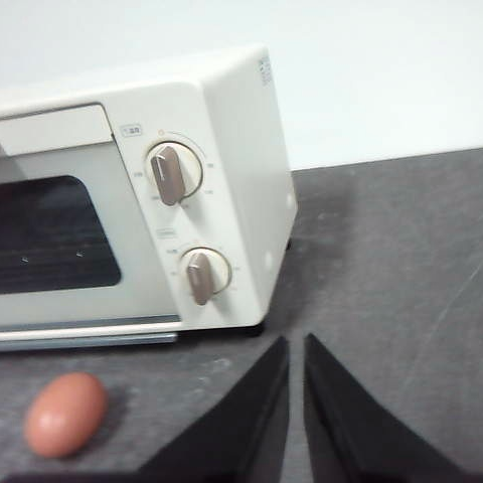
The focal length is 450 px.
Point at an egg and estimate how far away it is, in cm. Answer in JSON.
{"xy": [65, 413], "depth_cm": 28.5}
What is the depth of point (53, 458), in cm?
29.6
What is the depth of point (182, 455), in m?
0.07
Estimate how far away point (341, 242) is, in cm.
49.2
